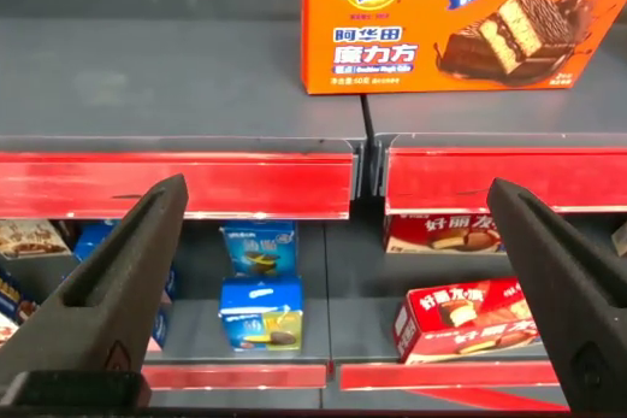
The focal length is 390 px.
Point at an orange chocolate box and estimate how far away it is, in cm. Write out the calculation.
Position in the image: (457, 33)
Endpoints: (301, 39), (602, 39)
Size in the image = 602 − 301 = 301 px
True size ≈ 17.5 cm
Distance = focal length × true size ÷ size in the image = 390 × 17.5 ÷ 301 = 22.7 cm
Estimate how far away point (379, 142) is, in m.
0.227
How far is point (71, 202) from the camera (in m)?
0.234
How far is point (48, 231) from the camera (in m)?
0.602
